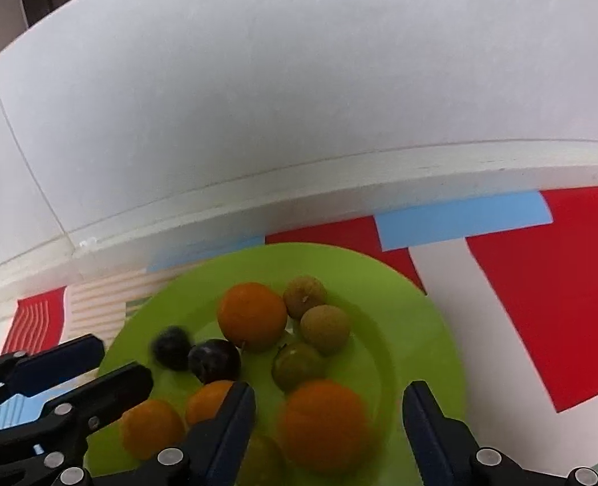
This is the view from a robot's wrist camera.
In this photo, of the orange @ [323, 425] and the lime green plate @ [392, 303], the one closer to the camera is the orange.
In the depth comparison of the point at [546, 283] and the point at [424, 335], the closer one is the point at [424, 335].
distance from the colourful patterned mat @ [580, 289] to the lime green plate @ [392, 303] is roughly 0.146 m
The colourful patterned mat @ [580, 289] is at a depth of 0.191 m.
Of the point at [123, 89] and the point at [312, 375], the camera is farther from the point at [123, 89].
The estimated depth of the point at [428, 9] from the camera is 0.195 m.
The picture puts the point at [249, 231] at a depth of 0.281 m.
The segment joining the point at [123, 89] and the point at [312, 375] has a length of 0.232 m.
